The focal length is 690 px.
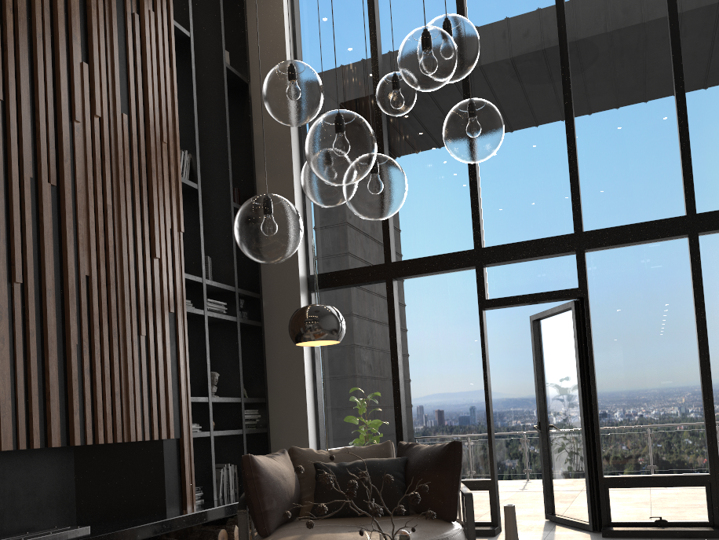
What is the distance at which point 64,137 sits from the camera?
4.49 metres

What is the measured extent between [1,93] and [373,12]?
3949 mm

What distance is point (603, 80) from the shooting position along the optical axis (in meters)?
6.21

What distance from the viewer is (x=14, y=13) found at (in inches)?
172

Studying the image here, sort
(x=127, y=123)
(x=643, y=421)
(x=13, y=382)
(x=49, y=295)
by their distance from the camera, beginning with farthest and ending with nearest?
1. (x=643, y=421)
2. (x=127, y=123)
3. (x=49, y=295)
4. (x=13, y=382)

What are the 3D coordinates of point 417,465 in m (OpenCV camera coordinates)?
(0.38, 1.27, 4.37)

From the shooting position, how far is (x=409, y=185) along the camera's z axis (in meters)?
6.74

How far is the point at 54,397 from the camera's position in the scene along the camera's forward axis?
13.1 ft

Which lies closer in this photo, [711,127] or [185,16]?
[711,127]

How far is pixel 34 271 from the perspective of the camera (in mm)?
4097

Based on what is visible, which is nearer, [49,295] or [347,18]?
[49,295]

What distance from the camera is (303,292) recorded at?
675 cm

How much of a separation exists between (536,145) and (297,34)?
2767mm

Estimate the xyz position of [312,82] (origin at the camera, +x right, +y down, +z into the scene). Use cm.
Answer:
(-18, -69, 273)

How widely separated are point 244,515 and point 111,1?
3708mm

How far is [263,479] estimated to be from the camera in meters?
4.03

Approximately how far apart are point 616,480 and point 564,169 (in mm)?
2683

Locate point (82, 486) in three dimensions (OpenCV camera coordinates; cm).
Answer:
(-195, 150, 461)

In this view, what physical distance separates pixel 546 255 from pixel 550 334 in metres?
0.83

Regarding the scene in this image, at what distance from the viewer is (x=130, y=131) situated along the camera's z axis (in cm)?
517

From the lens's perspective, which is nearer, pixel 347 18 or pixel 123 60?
pixel 123 60

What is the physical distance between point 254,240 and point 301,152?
4.94 m

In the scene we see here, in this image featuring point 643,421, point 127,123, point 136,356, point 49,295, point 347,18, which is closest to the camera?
point 49,295
